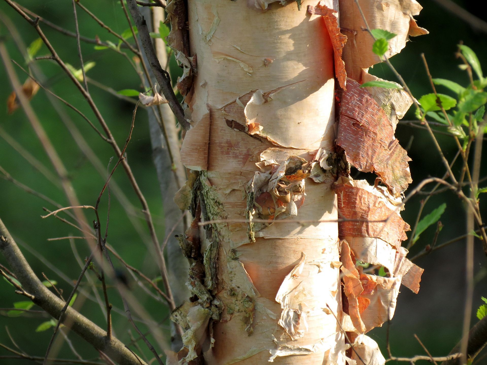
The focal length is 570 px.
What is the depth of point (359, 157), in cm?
45.7
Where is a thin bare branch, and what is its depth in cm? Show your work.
Position in the image: (66, 208)
Edge pixels: (40, 216), (93, 206)
Apparent span = √((93 - 40)² + (216 - 206)²) = 54 px
True span ≈ 4.9 cm
Depth = focal length · true span / apparent span = 570 · 4.9 / 54 = 51.7 cm
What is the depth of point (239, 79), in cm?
45.0
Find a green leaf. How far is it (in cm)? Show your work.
Position in the image: (381, 85)
Edge pixels: (361, 85), (400, 85)
Apparent span = 400 - 361 = 39 px
True span ≈ 2.9 cm
Depth = focal length · true span / apparent span = 570 · 2.9 / 39 = 42.4 cm
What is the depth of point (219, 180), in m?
0.462
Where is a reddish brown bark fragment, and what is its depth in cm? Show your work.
Position in the image: (371, 139)
Edge pixels: (344, 91), (401, 193)
Apparent span = √((401 - 344)² + (193 - 91)²) = 117 px
True span ≈ 9.5 cm
Depth = focal length · true span / apparent span = 570 · 9.5 / 117 = 46.3 cm
